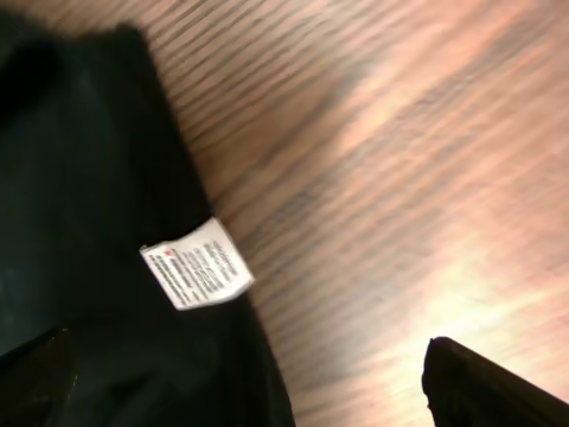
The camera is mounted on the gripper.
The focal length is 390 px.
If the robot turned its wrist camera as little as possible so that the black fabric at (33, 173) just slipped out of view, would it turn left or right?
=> right
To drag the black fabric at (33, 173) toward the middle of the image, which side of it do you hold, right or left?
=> right
